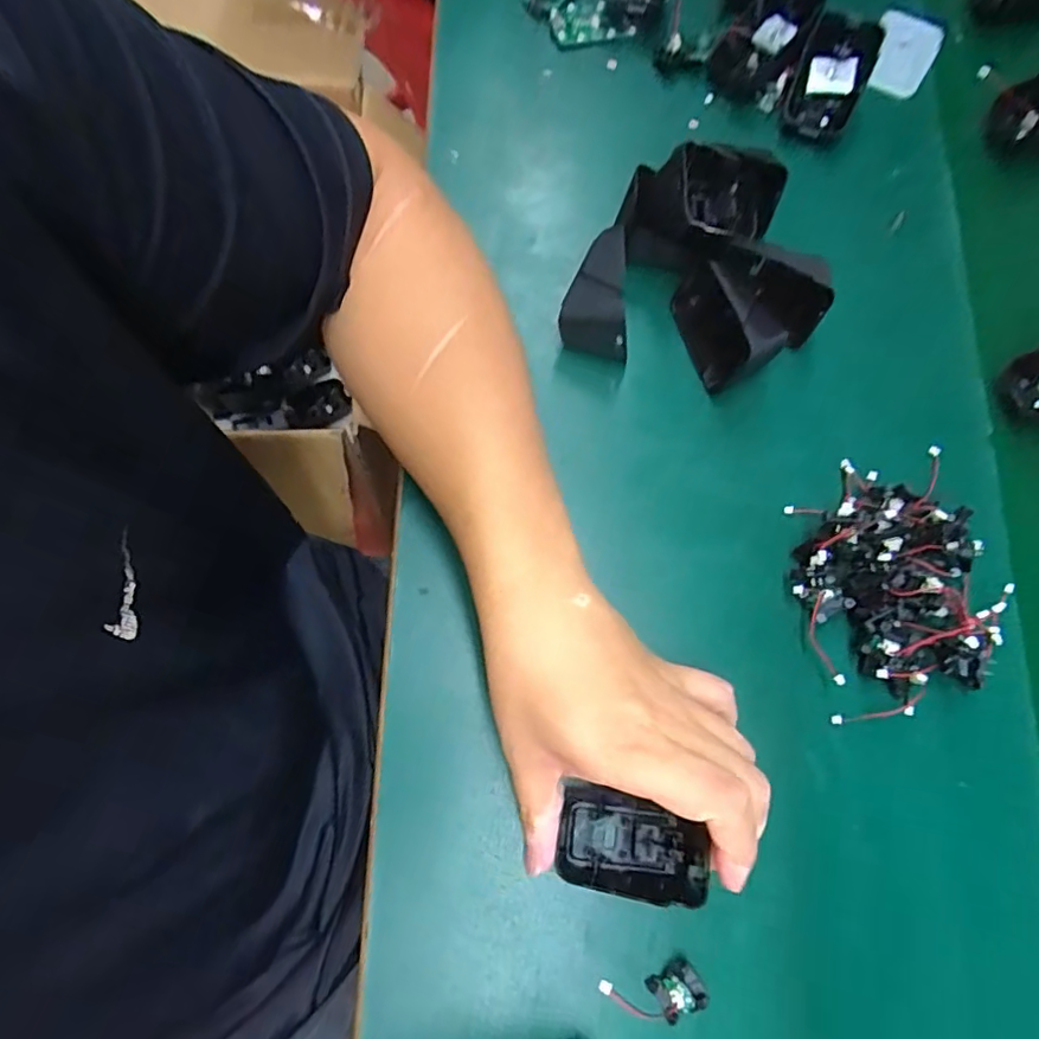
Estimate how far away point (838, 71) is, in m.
0.418
